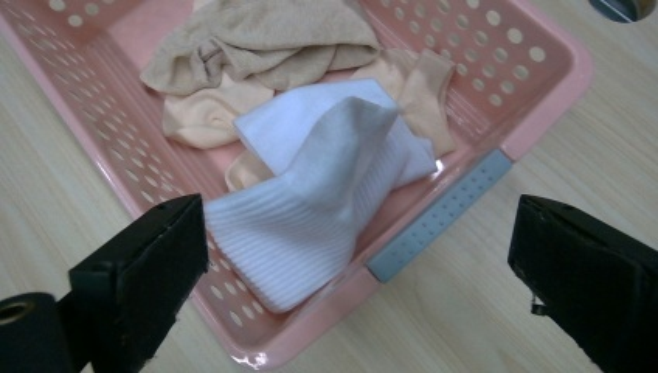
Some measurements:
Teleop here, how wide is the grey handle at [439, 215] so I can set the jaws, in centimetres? Something like 1.2 centimetres.
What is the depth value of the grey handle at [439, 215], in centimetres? 14.3 centimetres, roughly.
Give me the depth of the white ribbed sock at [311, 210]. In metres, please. It's 0.150 metres away.
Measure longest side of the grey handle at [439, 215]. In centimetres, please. About 7.7 centimetres, I think.
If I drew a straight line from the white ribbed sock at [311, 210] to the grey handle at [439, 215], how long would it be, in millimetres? 55 millimetres
